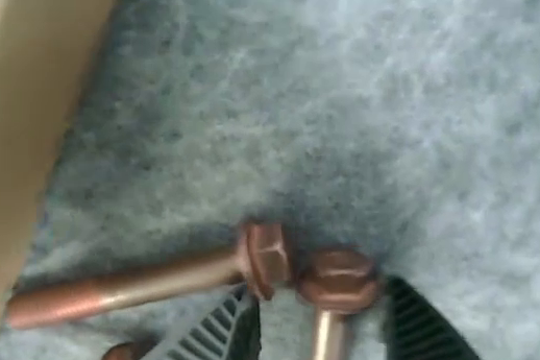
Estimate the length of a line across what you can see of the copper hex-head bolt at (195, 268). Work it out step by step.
Real span ≈ 6.7 cm
Endpoints: (51, 286), (290, 257)
Span in pixels = √((290 - 51)² + (286 - 257)²) = 241 px
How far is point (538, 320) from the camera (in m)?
0.14
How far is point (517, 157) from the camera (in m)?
0.12
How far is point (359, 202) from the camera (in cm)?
12.4
